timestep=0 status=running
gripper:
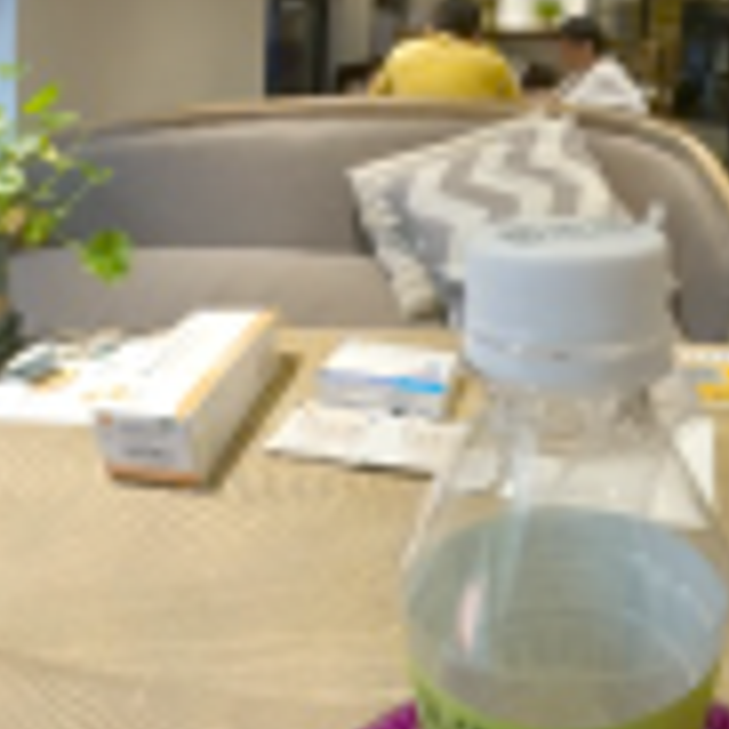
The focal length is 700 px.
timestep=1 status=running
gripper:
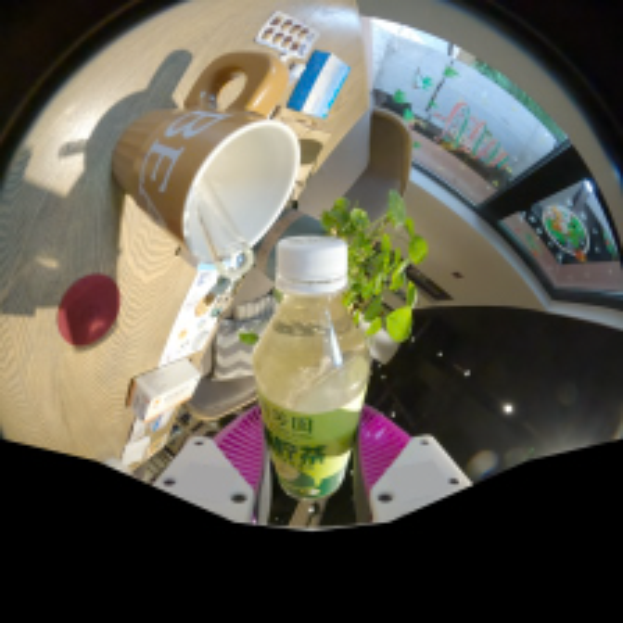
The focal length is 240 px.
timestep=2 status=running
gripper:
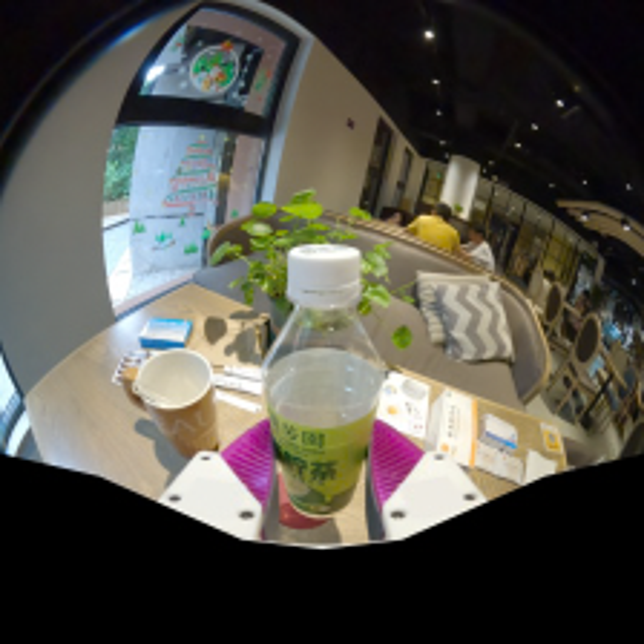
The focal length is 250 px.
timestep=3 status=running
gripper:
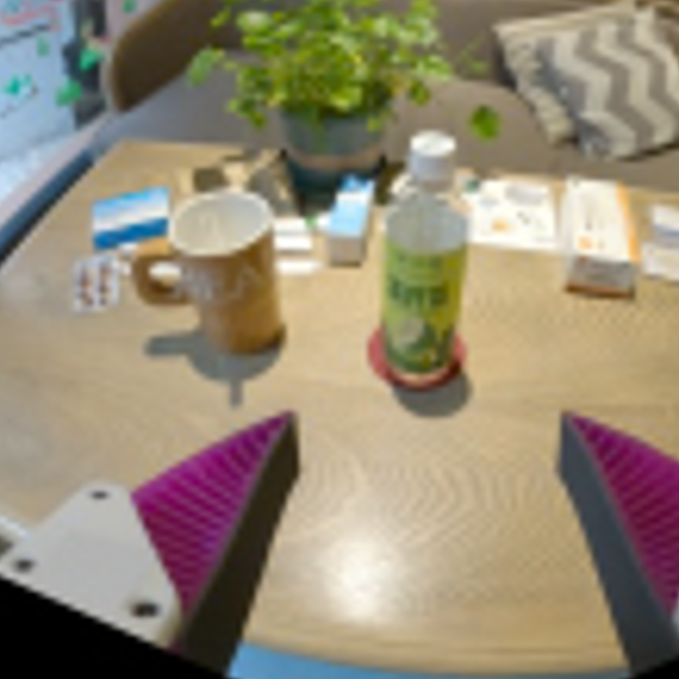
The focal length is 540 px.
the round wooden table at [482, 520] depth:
39 centimeters
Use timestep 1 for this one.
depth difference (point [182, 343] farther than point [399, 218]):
12 centimeters
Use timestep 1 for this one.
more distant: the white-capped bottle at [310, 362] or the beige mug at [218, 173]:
the beige mug
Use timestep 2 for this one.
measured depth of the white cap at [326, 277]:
8 centimeters
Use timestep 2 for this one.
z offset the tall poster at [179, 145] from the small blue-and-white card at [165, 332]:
44 centimeters
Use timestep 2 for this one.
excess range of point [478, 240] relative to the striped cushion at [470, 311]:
122 centimeters
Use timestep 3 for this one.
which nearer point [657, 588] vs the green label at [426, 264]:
point [657, 588]
